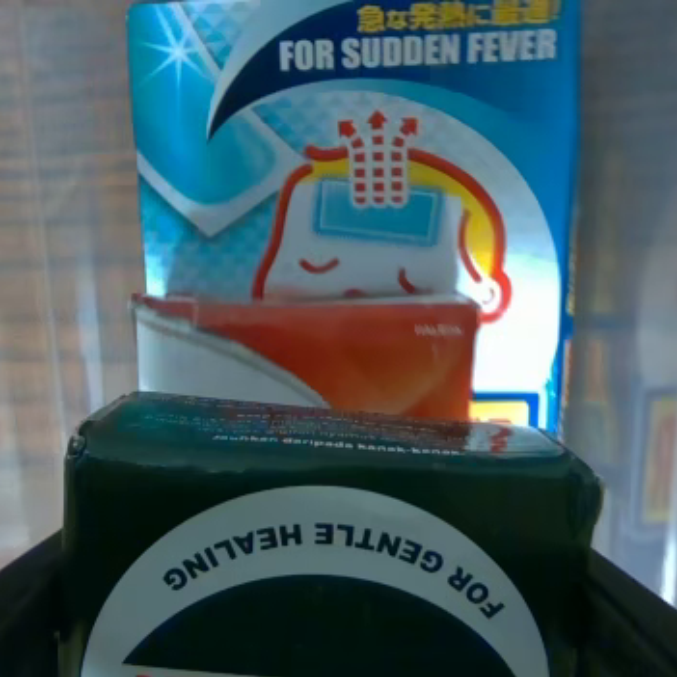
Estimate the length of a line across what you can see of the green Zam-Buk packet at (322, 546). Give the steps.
Actual span ~ 5.9 cm
Opposite edges: (66, 542), (585, 552)
Span in the image = sqrt((585 - 66)**2 + (552 - 542)**2) = 519 px
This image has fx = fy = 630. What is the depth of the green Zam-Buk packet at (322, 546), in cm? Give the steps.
Distance = focal length * actual span / span in the image = 630 * 5.9 / 519 = 7.2 cm
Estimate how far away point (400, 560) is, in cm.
6.9
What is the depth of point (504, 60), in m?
0.139
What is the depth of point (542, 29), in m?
0.138
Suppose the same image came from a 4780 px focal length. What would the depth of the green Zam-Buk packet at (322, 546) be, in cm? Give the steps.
Distance = focal length * actual span / span in the image = 4780 * 5.9 / 519 = 54.3 cm
